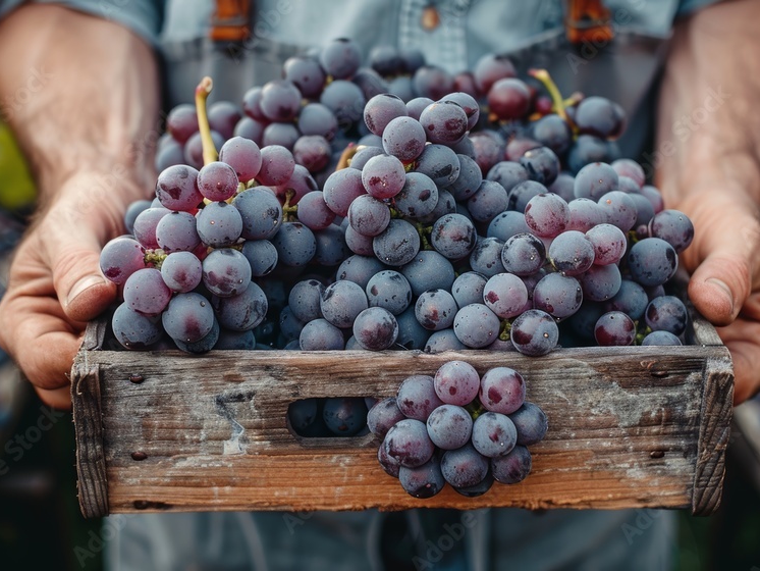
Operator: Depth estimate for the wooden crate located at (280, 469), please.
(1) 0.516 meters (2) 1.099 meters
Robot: (1) 0.516 meters
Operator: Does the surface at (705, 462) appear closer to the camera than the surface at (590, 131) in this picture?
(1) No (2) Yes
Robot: (2) Yes
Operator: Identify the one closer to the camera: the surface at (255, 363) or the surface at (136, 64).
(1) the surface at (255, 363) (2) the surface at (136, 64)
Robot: (1) the surface at (255, 363)
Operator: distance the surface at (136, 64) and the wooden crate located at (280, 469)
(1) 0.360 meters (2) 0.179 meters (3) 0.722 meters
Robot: (1) 0.360 meters
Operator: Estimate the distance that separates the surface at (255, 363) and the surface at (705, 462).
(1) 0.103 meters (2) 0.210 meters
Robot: (2) 0.210 meters
